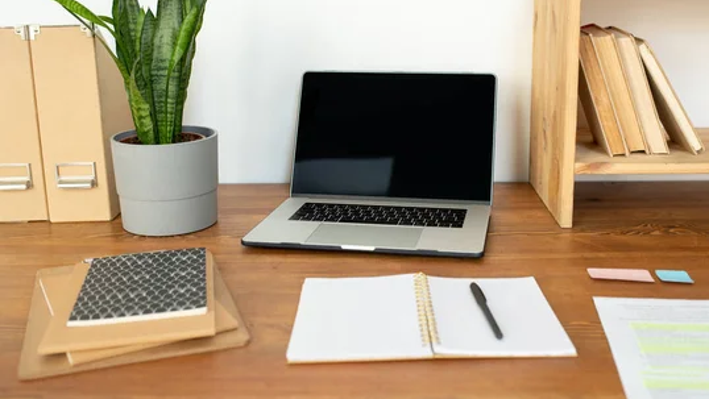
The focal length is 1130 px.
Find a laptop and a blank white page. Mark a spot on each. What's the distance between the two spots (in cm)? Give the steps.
Laptop: pixel (389, 165), depth ~ 179.1 cm
Blank white page: pixel (508, 312), depth ~ 138.3 cm
Offset in the image plane ~ 23.0 cm
Depth offset = 179.1 - 138.3 = 40.8 cm
Straight-line distance = sqrt(offset in the image plane**2 + depth offset**2) = sqrt(23.0**2 + 40.8**2) = 46.8 cm
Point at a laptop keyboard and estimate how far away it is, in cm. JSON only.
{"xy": [381, 215], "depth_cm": 170.1}
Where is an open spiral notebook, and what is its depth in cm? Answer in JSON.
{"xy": [421, 320], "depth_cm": 135.8}
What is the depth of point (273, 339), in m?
1.34
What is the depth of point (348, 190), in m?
1.79
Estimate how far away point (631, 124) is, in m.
1.72
